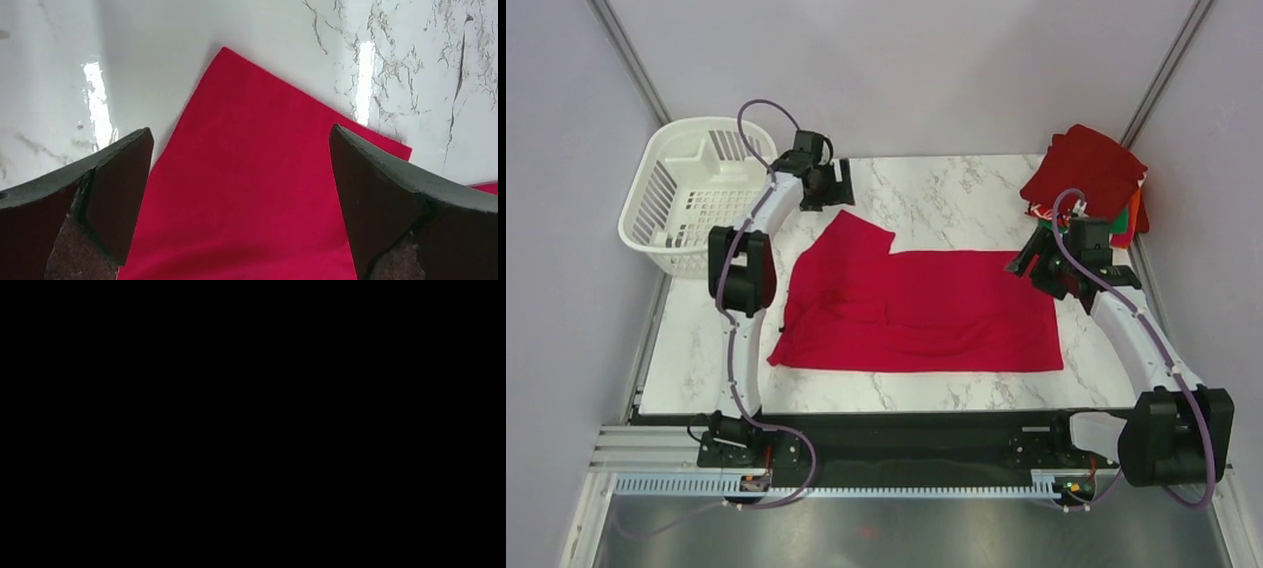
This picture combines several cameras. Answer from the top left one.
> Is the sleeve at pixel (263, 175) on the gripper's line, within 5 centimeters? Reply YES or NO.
NO
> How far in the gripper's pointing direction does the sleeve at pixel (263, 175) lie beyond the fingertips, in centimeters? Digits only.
1.7
